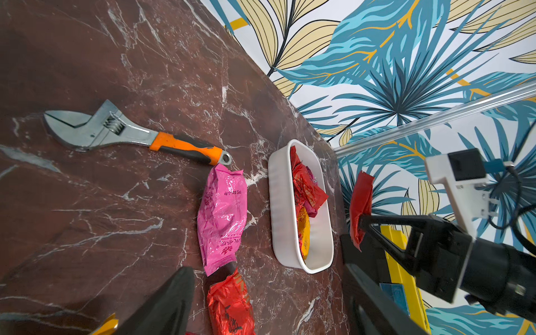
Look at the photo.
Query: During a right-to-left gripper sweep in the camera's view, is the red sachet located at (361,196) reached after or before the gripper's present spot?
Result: before
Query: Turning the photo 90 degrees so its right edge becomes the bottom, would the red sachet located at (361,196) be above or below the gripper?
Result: below
